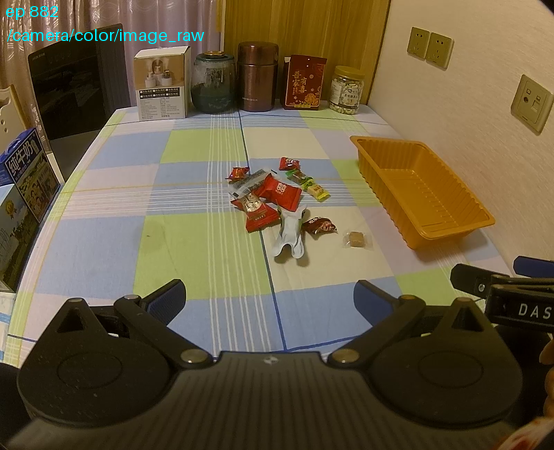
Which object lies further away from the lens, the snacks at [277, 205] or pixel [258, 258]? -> The snacks at [277, 205], by depth.
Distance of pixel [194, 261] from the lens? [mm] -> Close to 326 mm.
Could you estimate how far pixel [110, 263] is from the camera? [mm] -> Estimated at 305 mm.
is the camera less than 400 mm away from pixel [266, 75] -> no
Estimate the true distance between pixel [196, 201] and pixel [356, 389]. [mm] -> Roughly 394 mm.
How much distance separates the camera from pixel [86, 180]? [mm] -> 419 mm or so.
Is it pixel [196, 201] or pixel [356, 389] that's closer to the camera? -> Should be pixel [356, 389].
